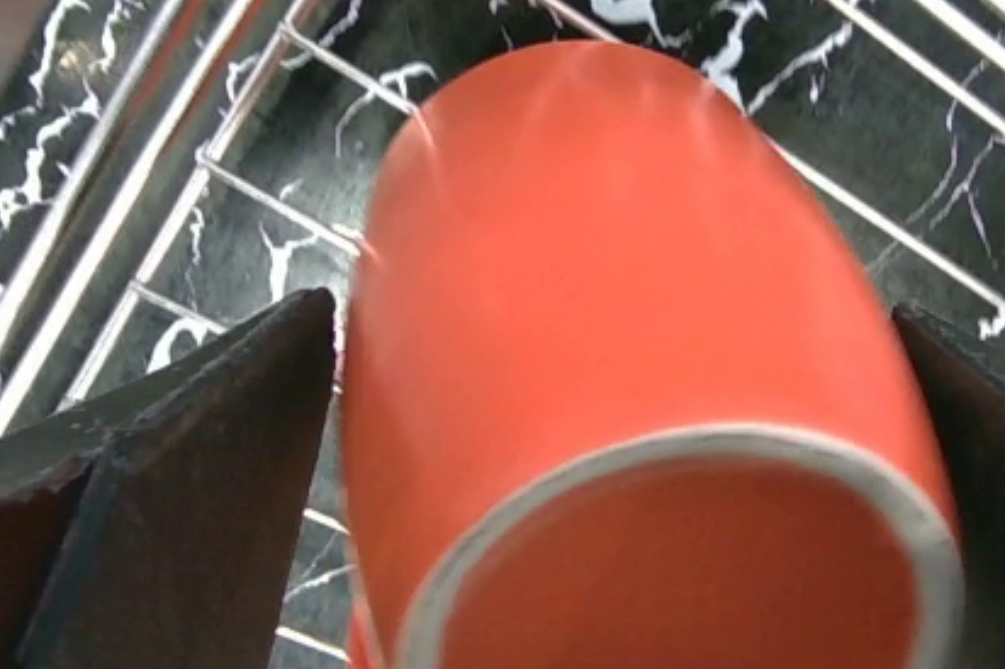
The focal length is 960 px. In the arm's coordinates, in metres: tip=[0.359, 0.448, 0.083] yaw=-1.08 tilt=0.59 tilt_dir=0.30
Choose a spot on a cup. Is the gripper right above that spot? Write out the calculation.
Cup: at (624, 402)
Spot straight below the gripper: (599, 319)
Gap right in the image: about -0.004 m
Gap up in the image: about 0.018 m (as if seen from straight overhead; perspective puts the point's pixel below the landing spot)
Image right, in the arm's axes = (cos(yaw), sin(yaw)) = (cos(-1.08), sin(-1.08)) = (0.471, -0.882)
Image up, in the arm's axes = (-sin(yaw), cos(yaw)) = (0.882, 0.471)
Move = gap right * image right + gap up * image up = -0.004 * (0.471, -0.882) + 0.018 * (0.882, 0.471) = (0.014, 0.012) m
New position = tip + move = (0.359, 0.448) + (0.014, 0.012) = (0.373, 0.460) m
Distance to move = sqrt(0.014^2 + 0.012^2) = 0.018 m
Lined up (within 0.02 m)? 0.018 < 0.02, so yes
